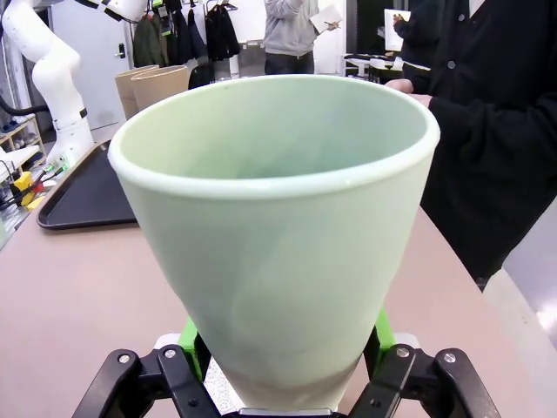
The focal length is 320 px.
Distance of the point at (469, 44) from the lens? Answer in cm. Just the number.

41.9

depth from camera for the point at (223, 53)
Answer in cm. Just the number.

361.0

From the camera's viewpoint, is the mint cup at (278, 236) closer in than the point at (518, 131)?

Yes

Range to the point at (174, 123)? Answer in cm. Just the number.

9.4

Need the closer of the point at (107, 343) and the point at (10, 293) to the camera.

point at (107, 343)

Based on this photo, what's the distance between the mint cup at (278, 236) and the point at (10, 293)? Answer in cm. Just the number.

39.5

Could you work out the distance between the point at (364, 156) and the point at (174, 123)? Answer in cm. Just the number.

6.3

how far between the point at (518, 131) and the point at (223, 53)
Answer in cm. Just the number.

394.4

